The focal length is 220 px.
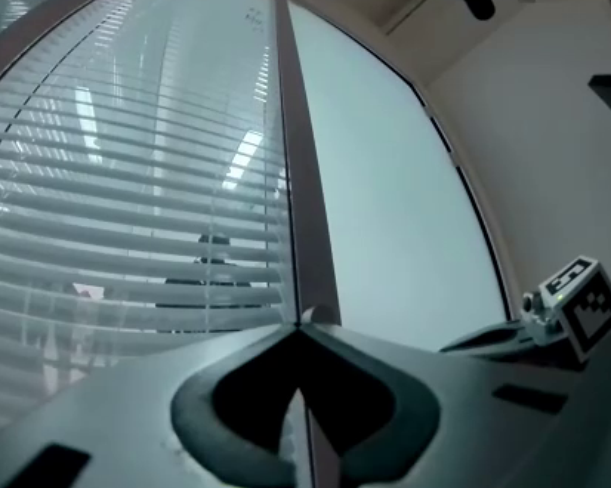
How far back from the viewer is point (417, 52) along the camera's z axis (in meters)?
1.446

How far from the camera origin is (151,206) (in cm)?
19.8

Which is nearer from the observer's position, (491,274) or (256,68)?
(256,68)

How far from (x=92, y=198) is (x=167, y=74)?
23.7 cm

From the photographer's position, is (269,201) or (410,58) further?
(410,58)

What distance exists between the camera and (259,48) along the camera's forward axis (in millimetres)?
380

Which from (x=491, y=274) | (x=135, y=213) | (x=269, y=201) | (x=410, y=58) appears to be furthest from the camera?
(x=410, y=58)

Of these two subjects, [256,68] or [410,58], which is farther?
[410,58]

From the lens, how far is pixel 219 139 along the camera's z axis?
0.264 metres

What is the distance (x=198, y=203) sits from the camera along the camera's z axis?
0.741 feet

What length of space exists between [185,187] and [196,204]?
0.024 meters

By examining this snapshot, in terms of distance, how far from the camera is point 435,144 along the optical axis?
2.787 ft

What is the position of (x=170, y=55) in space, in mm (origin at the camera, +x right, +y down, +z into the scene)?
(-233, -317, 265)

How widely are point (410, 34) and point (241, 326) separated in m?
2.623

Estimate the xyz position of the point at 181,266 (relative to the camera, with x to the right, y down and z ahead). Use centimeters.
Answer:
(-11.9, 2.4, 19.9)

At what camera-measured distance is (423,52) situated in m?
1.398

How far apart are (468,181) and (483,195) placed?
10.0 cm

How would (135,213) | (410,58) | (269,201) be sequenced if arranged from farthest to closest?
(410,58)
(269,201)
(135,213)

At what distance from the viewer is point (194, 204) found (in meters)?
0.222

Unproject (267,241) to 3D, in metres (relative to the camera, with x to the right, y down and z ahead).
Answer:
(-0.044, -0.002, 0.252)

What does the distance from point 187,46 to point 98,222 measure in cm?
36.6

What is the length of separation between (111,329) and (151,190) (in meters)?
0.140

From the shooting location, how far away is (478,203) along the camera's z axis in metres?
0.789
